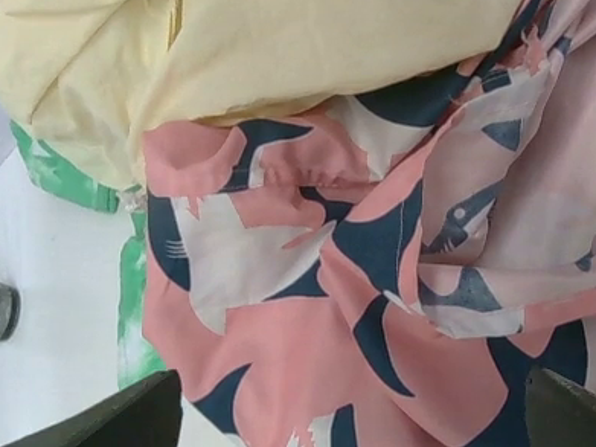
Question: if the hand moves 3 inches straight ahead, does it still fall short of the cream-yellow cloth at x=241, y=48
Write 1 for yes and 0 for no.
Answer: 1

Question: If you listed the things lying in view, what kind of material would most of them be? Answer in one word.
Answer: fabric

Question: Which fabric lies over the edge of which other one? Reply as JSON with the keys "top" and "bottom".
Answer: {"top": "cream-yellow cloth", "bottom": "pink patterned cloth"}

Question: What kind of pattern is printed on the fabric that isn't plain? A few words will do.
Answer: leaf-like shapes in navy and white

